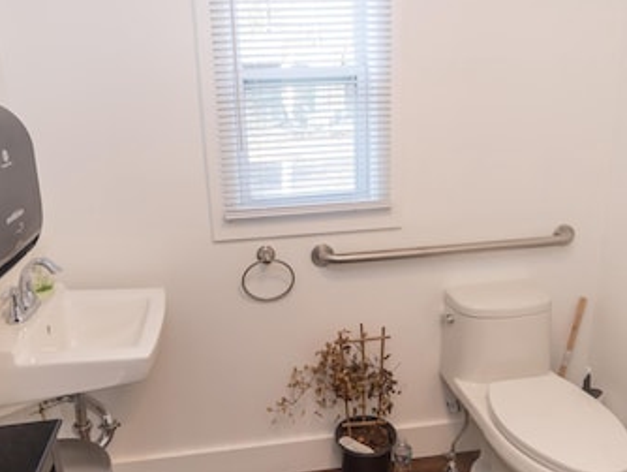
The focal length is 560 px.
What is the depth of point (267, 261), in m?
1.97
